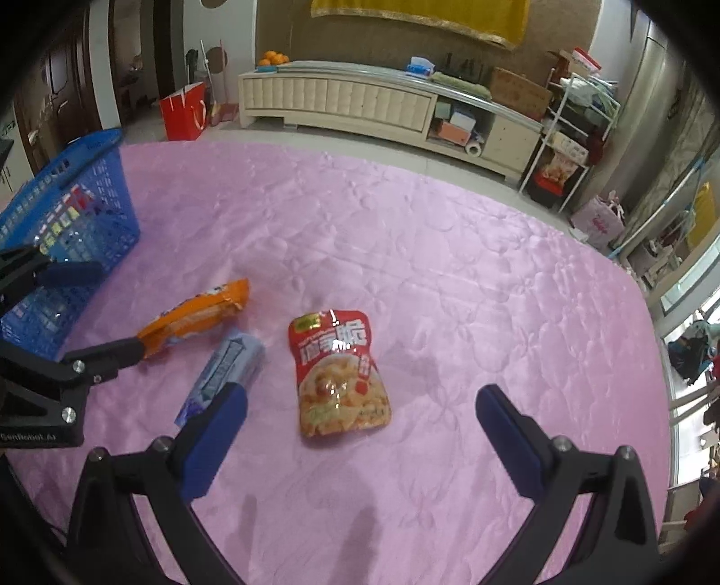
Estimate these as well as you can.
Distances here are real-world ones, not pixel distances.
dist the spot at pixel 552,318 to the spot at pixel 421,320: 0.15 m
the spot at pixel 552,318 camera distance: 0.24 m
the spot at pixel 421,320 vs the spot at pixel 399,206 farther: the spot at pixel 399,206
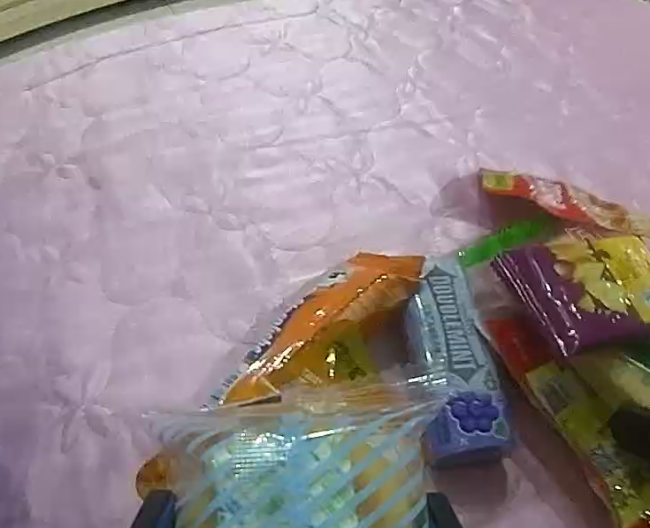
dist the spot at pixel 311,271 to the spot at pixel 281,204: 0.04 m
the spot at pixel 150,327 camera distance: 0.20 m
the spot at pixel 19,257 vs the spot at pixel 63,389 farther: the spot at pixel 19,257
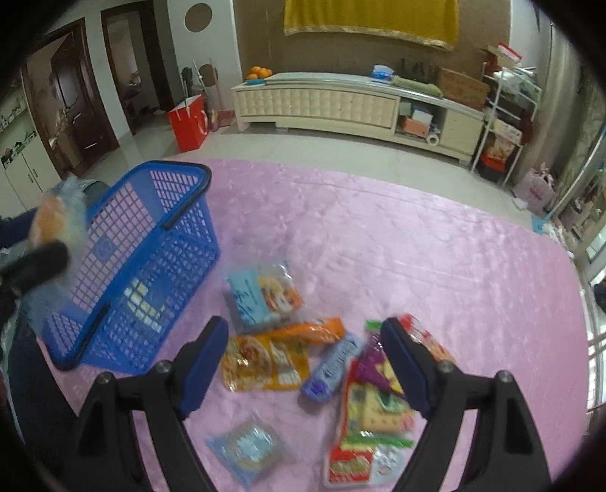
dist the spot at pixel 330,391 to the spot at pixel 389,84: 1.48 m
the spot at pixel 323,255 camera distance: 0.30 m
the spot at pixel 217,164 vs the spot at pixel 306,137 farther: the spot at pixel 306,137
